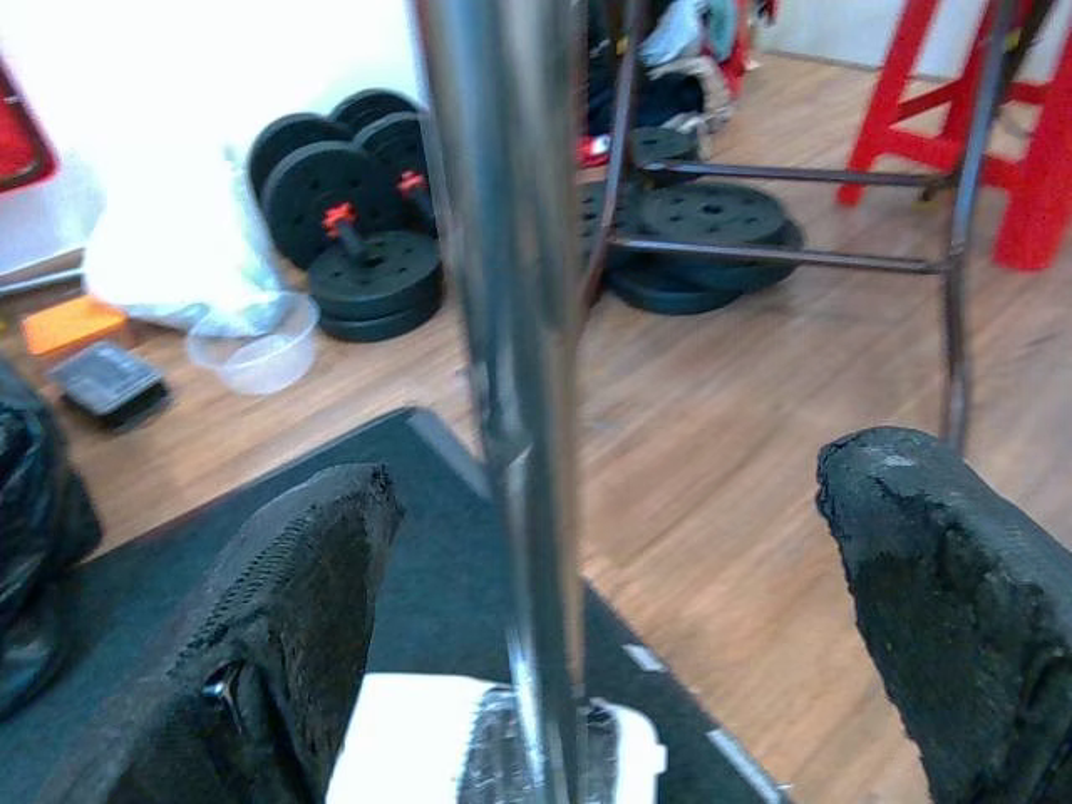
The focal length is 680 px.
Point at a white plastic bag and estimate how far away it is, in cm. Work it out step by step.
Location: (180, 252)
Endpoints: (174, 327), (210, 150)
Size in the image = √((210 - 174)² + (327 - 150)²) = 181 px
True size ≈ 25.7 cm
Distance = focal length · true size / size in the image = 680 · 25.7 / 181 = 96.6 cm
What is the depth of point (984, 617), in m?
0.07
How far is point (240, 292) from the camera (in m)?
0.96
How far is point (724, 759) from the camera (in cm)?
50.9
